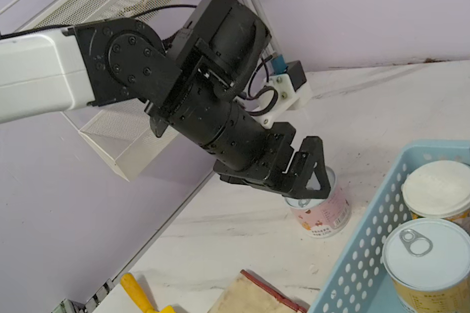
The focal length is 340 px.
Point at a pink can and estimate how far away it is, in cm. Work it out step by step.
Pixel: (322, 216)
Edges: (299, 223), (343, 191)
Span in the image = sqrt((343 - 299)**2 + (223 - 191)**2) = 54 px
Real span ~ 6.8 cm
Distance from the camera = focal length * real span / span in the image = 340 * 6.8 / 54 = 42.8 cm
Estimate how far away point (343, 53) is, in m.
0.716
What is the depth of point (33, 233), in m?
0.661
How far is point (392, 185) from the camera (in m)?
0.370
